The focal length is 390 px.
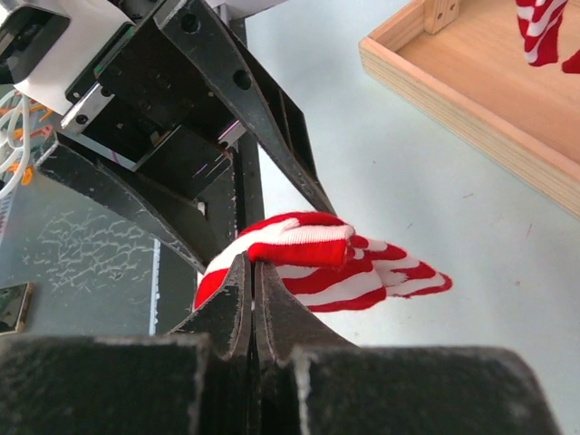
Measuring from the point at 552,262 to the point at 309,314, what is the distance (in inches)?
15.28

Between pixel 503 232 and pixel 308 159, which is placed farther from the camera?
pixel 503 232

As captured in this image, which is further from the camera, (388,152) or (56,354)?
(388,152)

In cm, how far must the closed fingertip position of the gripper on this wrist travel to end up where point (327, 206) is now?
5.8

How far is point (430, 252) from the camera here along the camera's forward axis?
0.430 metres

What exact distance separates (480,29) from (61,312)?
701 mm

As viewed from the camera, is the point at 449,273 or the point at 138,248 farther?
the point at 138,248

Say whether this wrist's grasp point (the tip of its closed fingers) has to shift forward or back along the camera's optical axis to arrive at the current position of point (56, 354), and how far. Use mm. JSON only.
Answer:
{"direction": "back", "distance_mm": 117}

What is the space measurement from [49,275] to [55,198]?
0.498 feet

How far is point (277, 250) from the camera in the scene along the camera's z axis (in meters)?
0.129

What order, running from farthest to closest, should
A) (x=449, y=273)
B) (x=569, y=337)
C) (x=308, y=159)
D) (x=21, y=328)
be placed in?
(x=21, y=328) → (x=449, y=273) → (x=569, y=337) → (x=308, y=159)

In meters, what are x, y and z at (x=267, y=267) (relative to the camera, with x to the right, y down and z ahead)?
(-0.007, 0.016, 0.126)

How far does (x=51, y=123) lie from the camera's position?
0.763 metres

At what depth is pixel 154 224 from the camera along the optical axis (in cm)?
19.8

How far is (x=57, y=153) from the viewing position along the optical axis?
172mm

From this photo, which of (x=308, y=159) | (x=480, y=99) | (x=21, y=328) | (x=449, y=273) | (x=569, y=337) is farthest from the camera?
(x=21, y=328)

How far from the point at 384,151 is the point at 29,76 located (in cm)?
41.1

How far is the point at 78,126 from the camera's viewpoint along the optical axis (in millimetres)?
187

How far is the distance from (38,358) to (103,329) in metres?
0.546

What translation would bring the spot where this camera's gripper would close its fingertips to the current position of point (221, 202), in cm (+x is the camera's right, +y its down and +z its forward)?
(-8.3, -3.8, 39.5)

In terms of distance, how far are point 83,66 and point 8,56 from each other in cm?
3.5

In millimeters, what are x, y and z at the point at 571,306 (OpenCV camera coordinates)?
(252, 80, 370)

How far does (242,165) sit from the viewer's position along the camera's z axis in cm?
57.3

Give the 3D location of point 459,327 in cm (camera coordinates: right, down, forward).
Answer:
(16.2, 10.6, 38.8)

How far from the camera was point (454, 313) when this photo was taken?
0.396 m

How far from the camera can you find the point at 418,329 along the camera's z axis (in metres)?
0.398

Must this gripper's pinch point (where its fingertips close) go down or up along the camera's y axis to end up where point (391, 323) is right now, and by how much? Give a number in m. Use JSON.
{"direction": "down", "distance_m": 0.092}
